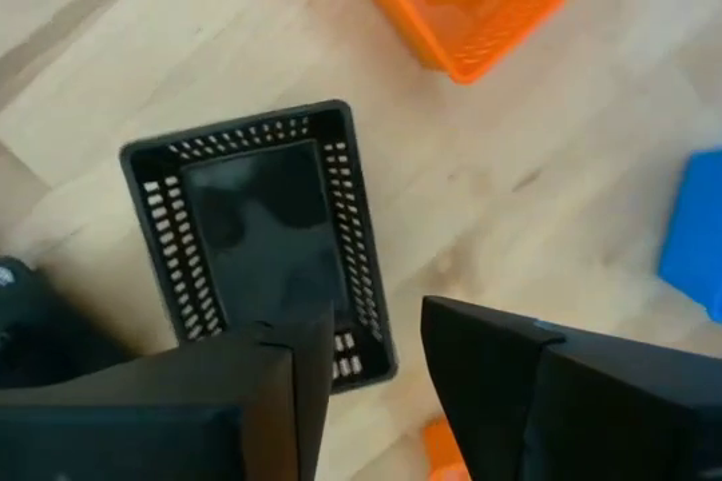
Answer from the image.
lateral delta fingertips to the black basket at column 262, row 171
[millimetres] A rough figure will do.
53mm to the left.
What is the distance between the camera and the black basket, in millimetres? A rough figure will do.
About 263mm.
